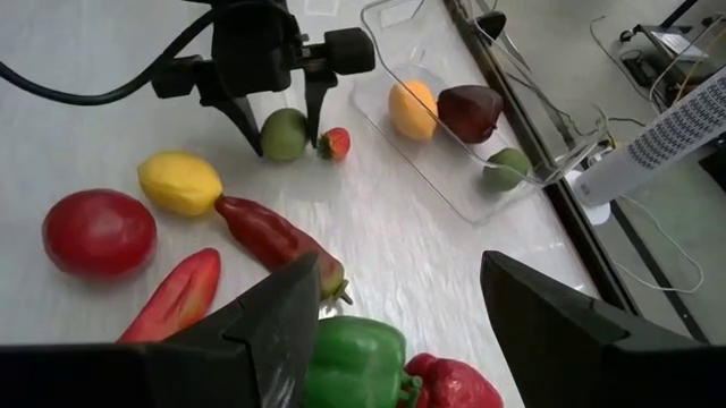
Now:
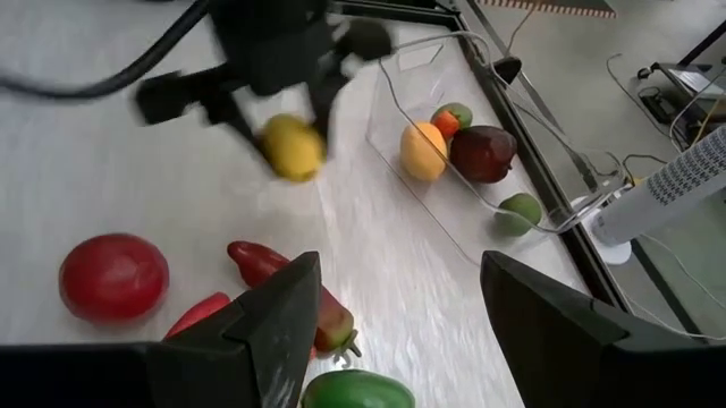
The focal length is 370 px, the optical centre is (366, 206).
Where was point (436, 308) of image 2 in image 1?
[424, 259]
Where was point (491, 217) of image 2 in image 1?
[480, 172]
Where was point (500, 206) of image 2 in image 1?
[489, 160]
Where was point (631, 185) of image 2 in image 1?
[611, 148]
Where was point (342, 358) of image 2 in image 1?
[334, 307]
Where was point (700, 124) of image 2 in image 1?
[679, 86]
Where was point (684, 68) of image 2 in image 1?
[666, 30]
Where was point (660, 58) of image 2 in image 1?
[643, 20]
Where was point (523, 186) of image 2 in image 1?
[510, 142]
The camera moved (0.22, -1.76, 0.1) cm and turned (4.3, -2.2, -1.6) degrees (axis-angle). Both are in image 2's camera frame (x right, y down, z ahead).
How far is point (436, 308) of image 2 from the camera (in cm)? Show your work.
Match in image 1: (424, 259)
Lens distortion: small
With the camera's turn undone = (424, 259) rotated by (-4.3, 2.2, 1.6) degrees = (438, 290)
Shift in y = 290 - 308 = -18 px
Pixels from centre = 290 - 206 = 84 px
Depth = (focal length * move down - pixels from centre * move ahead) / shift = (370 * (-1.76) - 84 * 0.1) / (-18) = (-651.2 - 8.4) / (-18) = -659.6 / (-18) = 36.6 cm
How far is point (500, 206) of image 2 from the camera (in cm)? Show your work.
Match in image 1: (489, 160)
Lens distortion: small
With the camera's turn undone = (489, 160) rotated by (-4.3, 2.2, 1.6) degrees = (505, 191)
Shift in y = 191 - 206 = -15 px
Pixels from centre = 191 - 206 = -15 px
Depth = (focal length * move down - pixels from centre * move ahead) / shift = (370 * (-1.76) - (-15) * 0.1) / (-15) = (-651.2 - (-1.5)) / (-15) = -649.7 / (-15) = 43.3 cm
